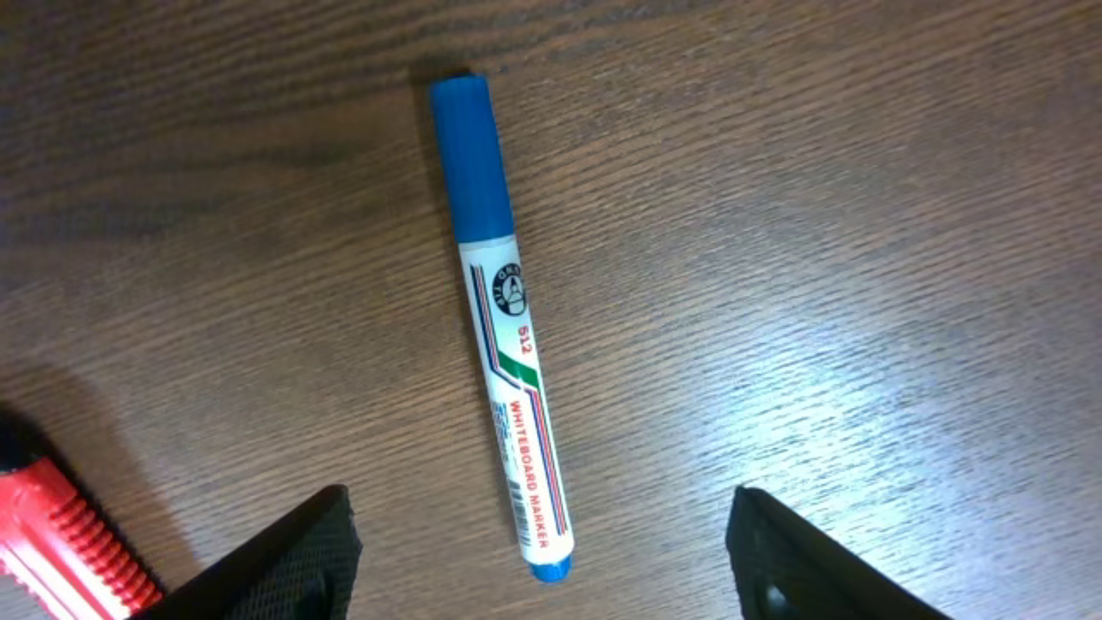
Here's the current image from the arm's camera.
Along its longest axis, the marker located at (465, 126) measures 5.4 inches.
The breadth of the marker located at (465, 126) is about 0.6 inches.
